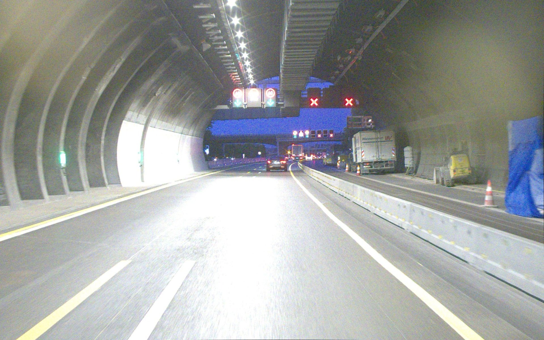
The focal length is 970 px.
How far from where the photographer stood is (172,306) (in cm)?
959

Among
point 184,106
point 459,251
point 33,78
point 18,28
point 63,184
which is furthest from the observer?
point 184,106

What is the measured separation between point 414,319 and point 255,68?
197 feet

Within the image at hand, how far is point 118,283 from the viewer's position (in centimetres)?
1131

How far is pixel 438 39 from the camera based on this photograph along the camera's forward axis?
4249 centimetres

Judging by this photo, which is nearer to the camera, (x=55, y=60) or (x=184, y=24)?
(x=55, y=60)

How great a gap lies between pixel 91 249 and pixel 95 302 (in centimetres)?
536

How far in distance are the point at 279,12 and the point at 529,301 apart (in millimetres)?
35249

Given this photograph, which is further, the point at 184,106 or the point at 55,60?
the point at 184,106

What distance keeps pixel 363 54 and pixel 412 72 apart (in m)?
4.02

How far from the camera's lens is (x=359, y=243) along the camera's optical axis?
16782 mm

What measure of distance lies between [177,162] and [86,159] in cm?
2933

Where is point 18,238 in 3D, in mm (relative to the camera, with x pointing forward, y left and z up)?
(17064, 4416, -1254)

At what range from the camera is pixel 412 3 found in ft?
122

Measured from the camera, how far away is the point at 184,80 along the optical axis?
51010 millimetres

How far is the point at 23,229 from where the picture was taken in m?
18.6

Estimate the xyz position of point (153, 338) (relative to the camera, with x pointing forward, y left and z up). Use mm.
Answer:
(7959, 960, -1402)

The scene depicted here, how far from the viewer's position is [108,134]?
39329 millimetres

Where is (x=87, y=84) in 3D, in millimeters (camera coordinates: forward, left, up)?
(31712, 5948, 2658)

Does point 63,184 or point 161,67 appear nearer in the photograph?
point 63,184

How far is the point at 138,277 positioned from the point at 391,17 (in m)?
32.2

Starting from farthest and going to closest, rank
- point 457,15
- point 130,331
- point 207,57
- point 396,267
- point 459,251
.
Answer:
point 207,57 > point 457,15 > point 459,251 > point 396,267 > point 130,331

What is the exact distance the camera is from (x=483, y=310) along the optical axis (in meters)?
9.49
